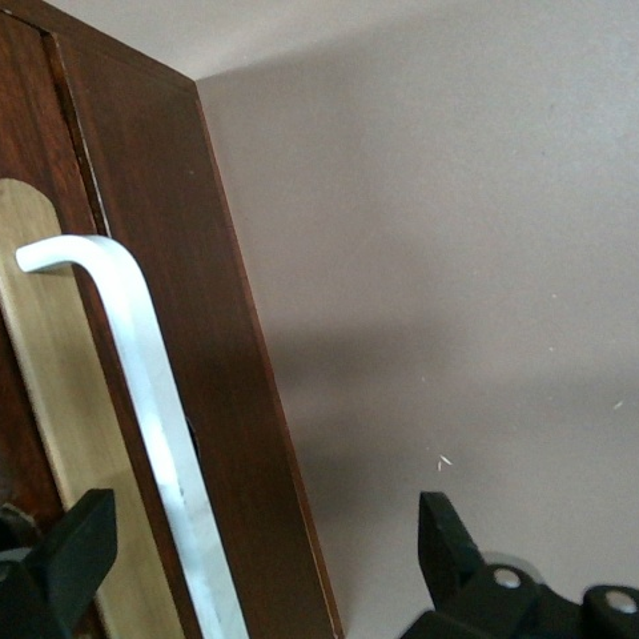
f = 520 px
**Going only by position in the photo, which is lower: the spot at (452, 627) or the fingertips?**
the spot at (452, 627)

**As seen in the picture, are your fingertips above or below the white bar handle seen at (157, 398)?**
below

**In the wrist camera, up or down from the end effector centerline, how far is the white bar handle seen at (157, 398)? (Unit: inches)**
1.7 up

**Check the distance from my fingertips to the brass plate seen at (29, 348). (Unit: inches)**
3.5

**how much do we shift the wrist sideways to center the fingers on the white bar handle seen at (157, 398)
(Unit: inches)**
1.2 left

